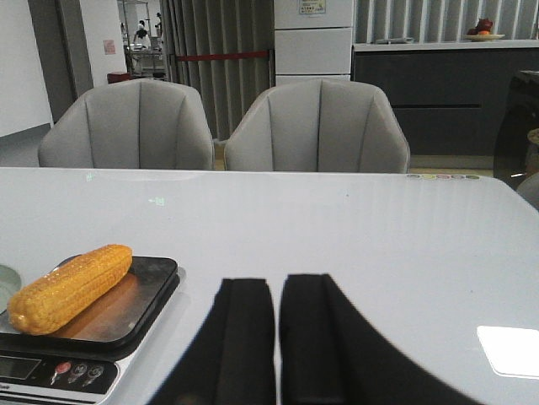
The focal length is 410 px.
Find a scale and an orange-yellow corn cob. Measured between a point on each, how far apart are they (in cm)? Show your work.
Scale: pixel (73, 366), depth ≈ 34.3 cm
Orange-yellow corn cob: pixel (59, 295), depth ≈ 35.8 cm
Offset across the image ≈ 5.7 cm
Depth offset = 35.8 - 34.3 = 1.5 cm
Straight-line distance = sqrt(offset across the image^2 + depth offset^2) = sqrt(5.7^2 + 1.5^2) = 5.9 cm
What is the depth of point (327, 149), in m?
1.154
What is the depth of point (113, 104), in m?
1.220
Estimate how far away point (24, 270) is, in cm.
53.9
